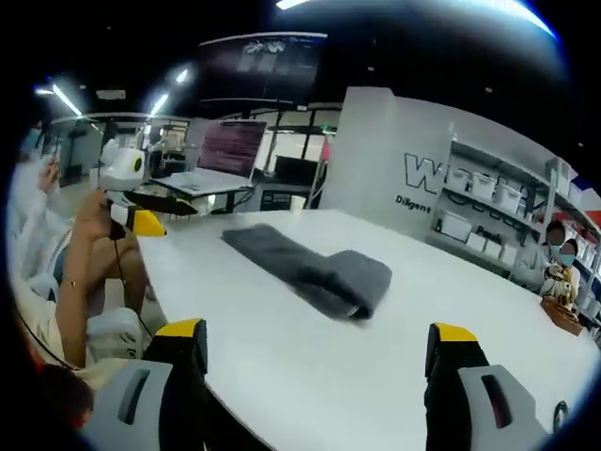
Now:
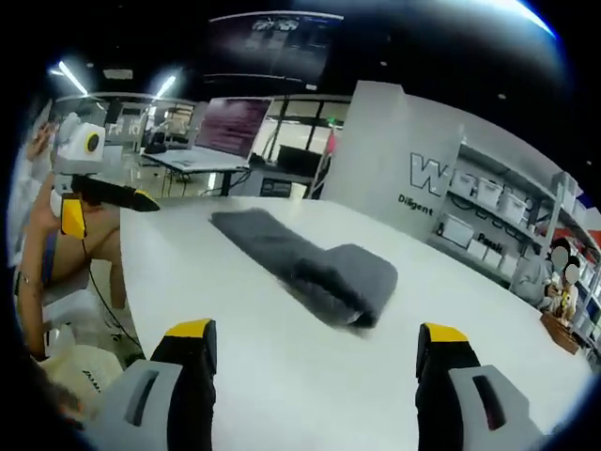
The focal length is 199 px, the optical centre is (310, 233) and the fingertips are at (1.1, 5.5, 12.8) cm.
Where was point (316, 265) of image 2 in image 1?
[319, 270]
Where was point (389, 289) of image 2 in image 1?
[384, 286]
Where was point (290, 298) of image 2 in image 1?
[297, 300]
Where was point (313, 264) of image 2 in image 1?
[316, 270]
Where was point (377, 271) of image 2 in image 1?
[373, 271]
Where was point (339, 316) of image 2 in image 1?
[340, 310]
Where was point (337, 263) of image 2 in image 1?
[337, 267]
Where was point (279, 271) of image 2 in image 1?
[286, 277]
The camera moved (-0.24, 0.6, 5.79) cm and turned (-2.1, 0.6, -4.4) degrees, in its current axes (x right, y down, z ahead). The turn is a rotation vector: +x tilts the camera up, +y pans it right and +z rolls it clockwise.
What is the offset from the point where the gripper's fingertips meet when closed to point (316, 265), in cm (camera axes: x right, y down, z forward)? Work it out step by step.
In image 1: (319, 270)
Lens distortion: small
With the camera's turn undone = (319, 270) rotated by (2.1, -0.6, 4.4) degrees = (314, 263)
Parallax in x = 314 − 316 = -2 px, too small to triangulate
Depth by eye ≈ 28.6 cm
Right of the camera ≈ 1.0 cm
Down from the camera ≈ 4.5 cm
From the fingertips = (right, down, depth) − fingertips = (1.0, 4.5, 28.6) − (1.1, 5.5, 12.8) = (-0.1, -1.0, 15.8) cm
Between the fingers? no
